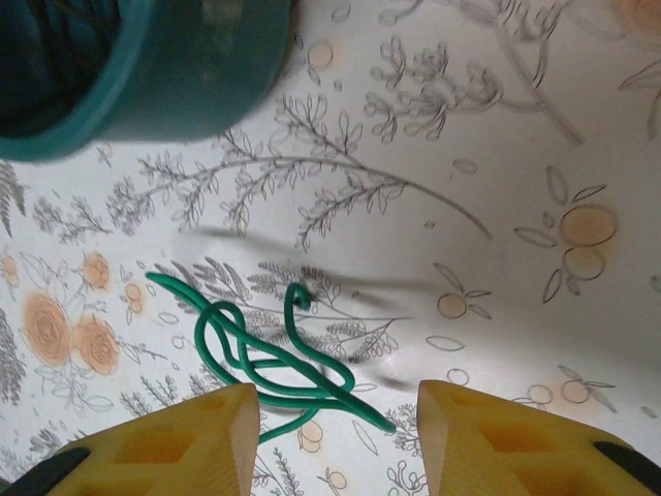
Between the point at 145,241 and the point at 454,286, the nearer to the camera turns out to be the point at 454,286.
As for the point at 159,433 and the point at 287,58, the farther away is the point at 287,58.
Looking through the camera, the point at 377,134 is about 0.12 m away.
